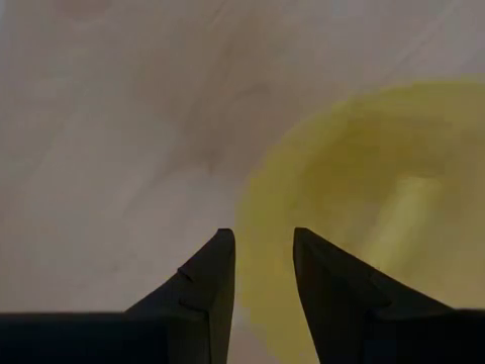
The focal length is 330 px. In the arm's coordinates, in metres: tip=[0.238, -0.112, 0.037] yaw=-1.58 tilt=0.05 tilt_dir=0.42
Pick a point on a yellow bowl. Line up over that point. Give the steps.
Yellow bowl: pixel (396, 202)
Spot straight below the gripper: (260, 194)
Gap right in the picture ≈ 0.064 m
Gap up in the picture ≈ -0.004 m
Picture right, in the arm's axes = (cos(yaw), sin(yaw)) = (cos(-1.58), sin(-1.58)) = (-0.009, -1.000)
Picture up, in the arm's axes = (-sin(yaw), cos(yaw)) = (1.000, -0.009)
Move = gap right × picture right + gap up × picture up = 0.064 × (-0.009, -1.000) + (-0.004) × (1.000, -0.009) = (-0.005, -0.064) m
Goal = tip + move = (0.238, -0.112) + (-0.005, -0.064) = (0.233, -0.176) m
Length of the move = √((-0.005)² + (-0.064)²) = 0.064 m
Already lined up (within 0.02 m)? 0.064 ≥ 0.02, so no
